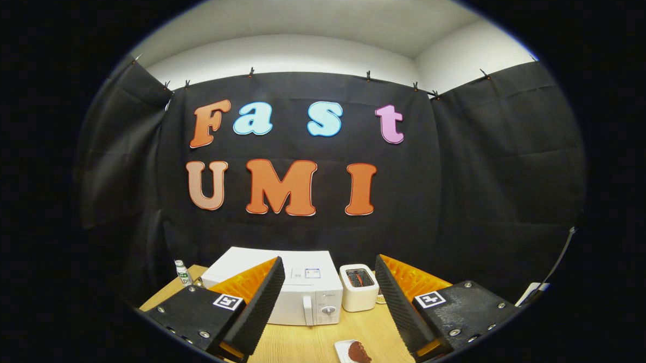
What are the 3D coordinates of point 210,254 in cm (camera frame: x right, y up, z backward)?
(-69.6, -50.4, -83.8)

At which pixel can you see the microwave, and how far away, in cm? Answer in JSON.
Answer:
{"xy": [300, 286], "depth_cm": 39.7}

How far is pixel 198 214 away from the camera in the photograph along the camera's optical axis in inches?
33.12

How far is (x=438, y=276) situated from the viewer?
838mm

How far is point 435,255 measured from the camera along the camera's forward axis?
3.000 feet

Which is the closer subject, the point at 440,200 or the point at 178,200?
the point at 178,200

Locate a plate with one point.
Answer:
(344, 356)

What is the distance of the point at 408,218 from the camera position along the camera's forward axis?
93.6 cm

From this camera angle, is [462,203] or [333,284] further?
[462,203]

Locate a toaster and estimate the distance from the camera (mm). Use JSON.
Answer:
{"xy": [358, 286], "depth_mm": 497}

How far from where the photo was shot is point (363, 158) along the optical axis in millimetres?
919

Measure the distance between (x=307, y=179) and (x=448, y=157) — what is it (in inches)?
35.13

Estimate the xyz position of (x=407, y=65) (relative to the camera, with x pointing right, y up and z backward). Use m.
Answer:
(0.771, 1.253, -1.168)

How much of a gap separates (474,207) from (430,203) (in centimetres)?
29.3

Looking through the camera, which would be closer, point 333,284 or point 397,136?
point 333,284

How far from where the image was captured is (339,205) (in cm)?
90.3

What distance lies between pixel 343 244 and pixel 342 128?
2.346ft

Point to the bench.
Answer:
[300,347]

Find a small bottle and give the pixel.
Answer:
(182, 272)

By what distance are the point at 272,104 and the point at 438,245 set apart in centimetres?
142.6

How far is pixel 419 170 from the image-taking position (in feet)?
3.15

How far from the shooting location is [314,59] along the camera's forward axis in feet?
3.46
